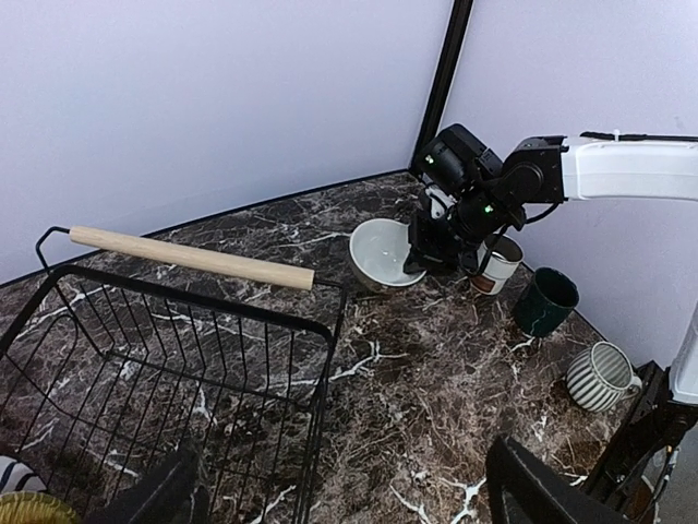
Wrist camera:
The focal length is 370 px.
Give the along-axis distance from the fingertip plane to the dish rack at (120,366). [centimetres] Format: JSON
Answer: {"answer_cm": 26.0}
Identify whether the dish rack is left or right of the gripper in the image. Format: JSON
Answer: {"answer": "left"}
